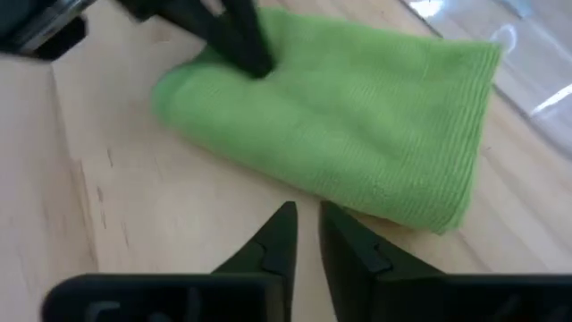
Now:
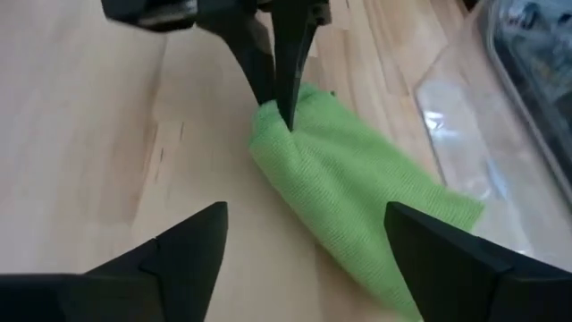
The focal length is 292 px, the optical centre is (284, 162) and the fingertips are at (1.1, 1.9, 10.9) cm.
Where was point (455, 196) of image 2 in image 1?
[458, 52]
